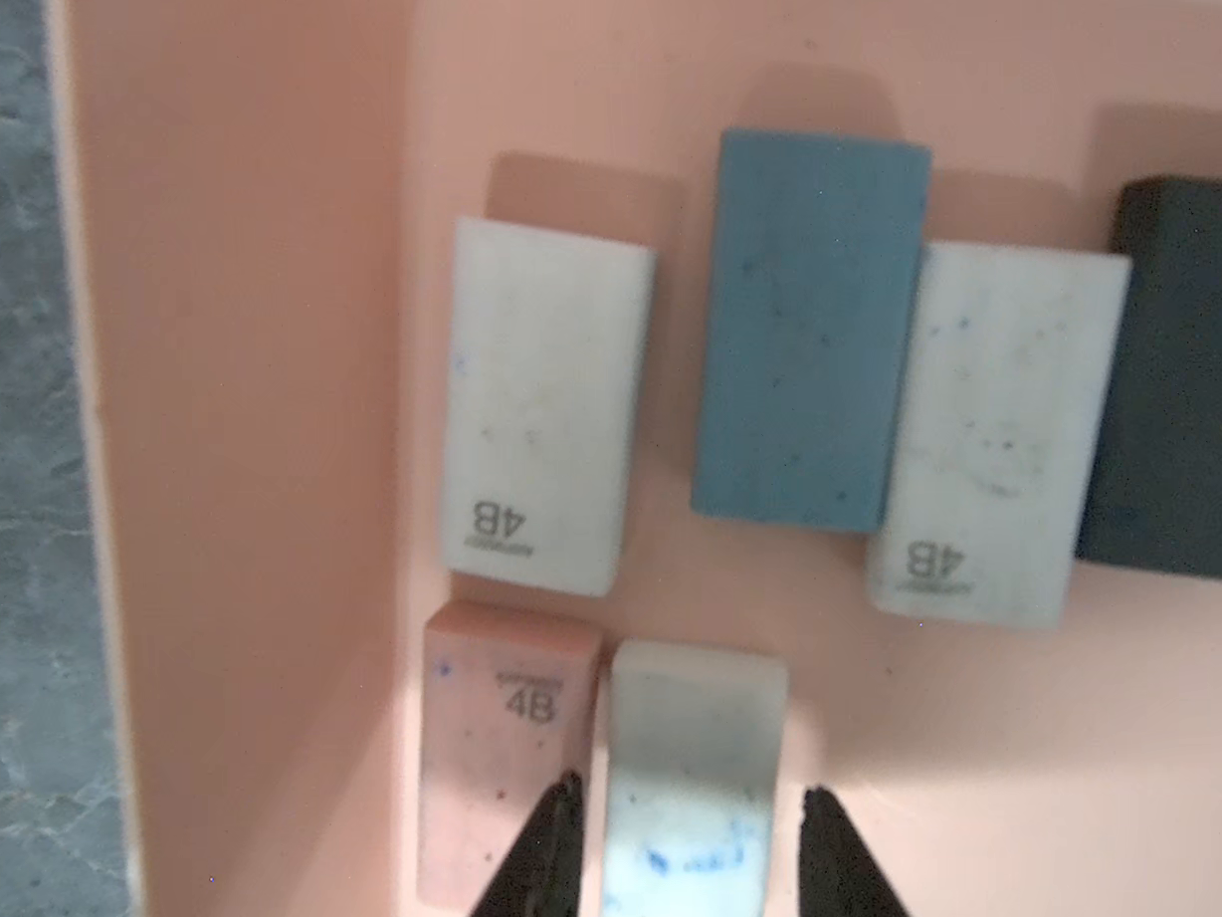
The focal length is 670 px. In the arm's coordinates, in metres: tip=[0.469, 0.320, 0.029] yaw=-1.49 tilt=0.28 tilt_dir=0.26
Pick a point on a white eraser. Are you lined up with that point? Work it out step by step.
White eraser: pixel (689, 833)
Going straight down, the gripper lands at: (705, 809)
Gap right in the picture ≈ -0.003 m
Gap up in the picture ≈ -0.004 m
Picture right, in the arm's axes = (cos(yaw), sin(yaw)) = (cos(-1.49), sin(-1.49)) = (0.081, -0.997)
Picture up, in the arm's axes = (-sin(yaw), cos(yaw)) = (0.997, 0.081)
Move = gap right * picture right + gap up * picture up = -0.003 * (0.081, -0.997) + (-0.004) * (0.997, 0.081) = (-0.004, 0.003) m
Goal = tip + move = (0.469, 0.320) + (-0.004, 0.003) = (0.465, 0.323) m
Length of the move = sqrt((-0.004)^2 + 0.003^2) = 0.005 m
Lined up (within 0.02 m)? 0.005 < 0.02, so yes
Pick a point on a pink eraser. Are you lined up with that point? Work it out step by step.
Pink eraser: pixel (504, 749)
Going straight down, the gripper lands at: (705, 809)
Gap right in the picture ≈ -0.031 m
Gap up in the picture ≈ 0.006 m
Picture right, in the arm's axes = (cos(yaw), sin(yaw)) = (cos(-1.49), sin(-1.49)) = (0.081, -0.997)
Picture up, in the arm's axes = (-sin(yaw), cos(yaw)) = (0.997, 0.081)
Move = gap right * picture right + gap up * picture up = -0.031 * (0.081, -0.997) + 0.006 * (0.997, 0.081) = (0.003, 0.031) m
Goal = tip + move = (0.469, 0.320) + (0.003, 0.031) = (0.472, 0.351) m
Length of the move = sqrt(0.003^2 + 0.031^2) = 0.031 m
Lined up (within 0.02 m)? 0.031 >= 0.02, so no
